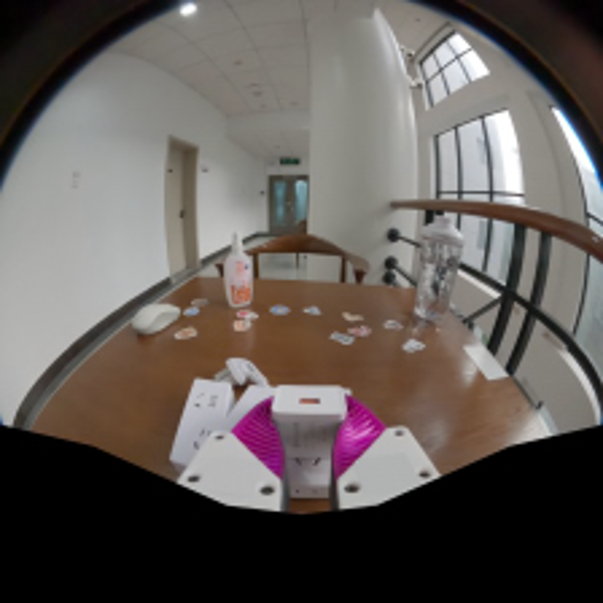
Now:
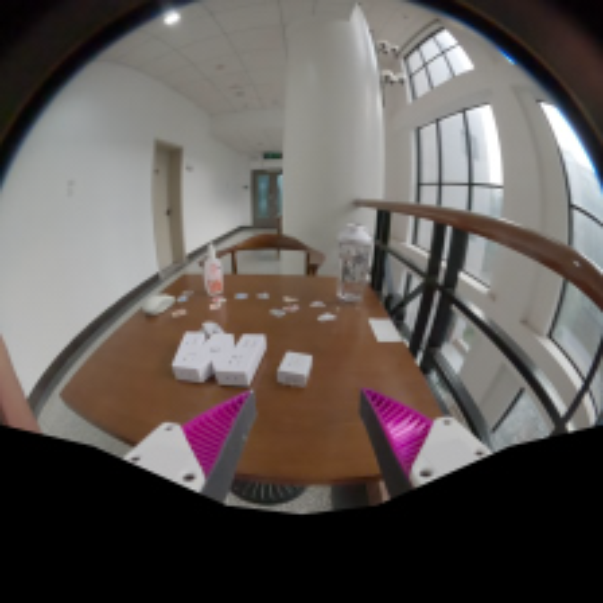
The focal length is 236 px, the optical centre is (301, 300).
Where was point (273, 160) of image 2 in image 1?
[290, 166]
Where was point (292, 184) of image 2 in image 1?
[319, 186]
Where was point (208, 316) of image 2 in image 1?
[231, 341]
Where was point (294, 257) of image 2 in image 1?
[325, 263]
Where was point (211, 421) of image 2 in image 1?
on the gripper
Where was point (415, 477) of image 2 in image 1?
on the gripper
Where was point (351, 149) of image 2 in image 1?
[386, 146]
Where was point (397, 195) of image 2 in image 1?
hidden
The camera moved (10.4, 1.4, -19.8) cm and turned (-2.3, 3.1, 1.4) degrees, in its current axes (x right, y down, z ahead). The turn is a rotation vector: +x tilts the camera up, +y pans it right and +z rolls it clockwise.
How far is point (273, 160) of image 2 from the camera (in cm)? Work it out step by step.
In image 1: (290, 166)
Lens distortion: too large to triangulate
Depth ≈ 665.3 cm
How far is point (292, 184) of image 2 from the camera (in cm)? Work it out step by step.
In image 1: (319, 186)
Lens distortion: too large to triangulate
Depth ≈ 160.3 cm
